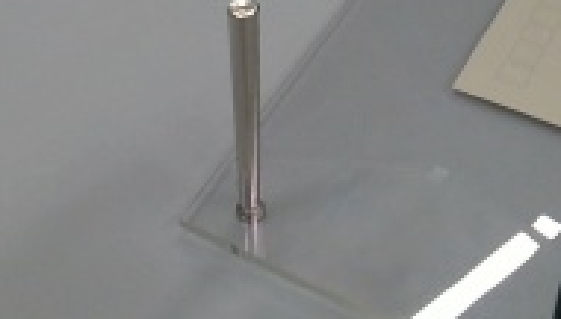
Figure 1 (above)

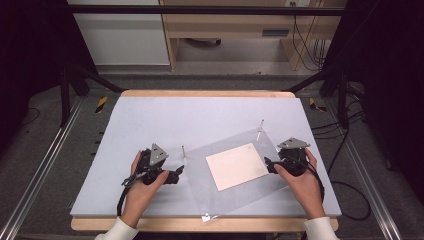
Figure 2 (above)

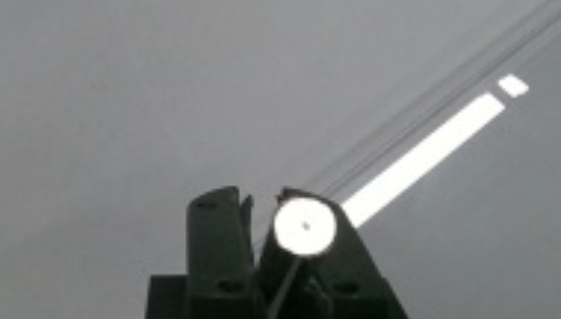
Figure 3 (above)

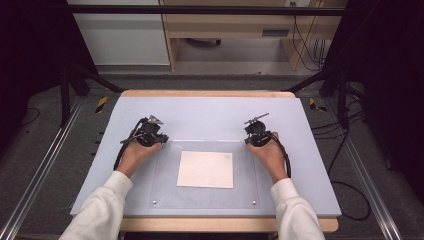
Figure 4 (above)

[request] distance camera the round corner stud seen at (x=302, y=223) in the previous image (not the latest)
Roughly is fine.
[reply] ~9 cm.
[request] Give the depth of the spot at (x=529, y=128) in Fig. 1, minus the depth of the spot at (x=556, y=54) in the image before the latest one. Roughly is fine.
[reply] 4 cm.
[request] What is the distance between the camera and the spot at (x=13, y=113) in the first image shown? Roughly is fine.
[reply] ~21 cm.
